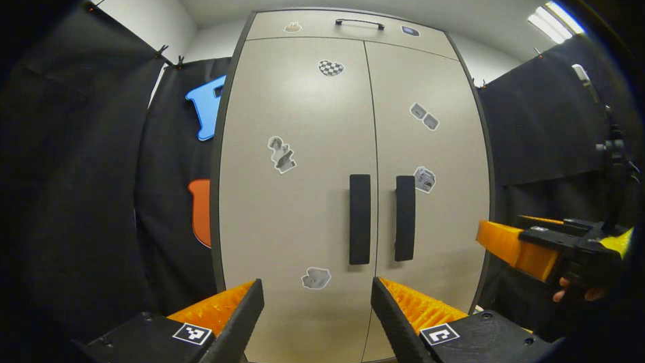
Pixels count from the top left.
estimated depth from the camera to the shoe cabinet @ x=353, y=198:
11.5 inches
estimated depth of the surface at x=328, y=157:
12.8 inches
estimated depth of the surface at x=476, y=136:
13.6 inches
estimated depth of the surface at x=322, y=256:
12.2 inches
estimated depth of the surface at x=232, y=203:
12.0 inches
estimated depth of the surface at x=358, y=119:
13.2 inches
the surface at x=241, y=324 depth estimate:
3.4 inches
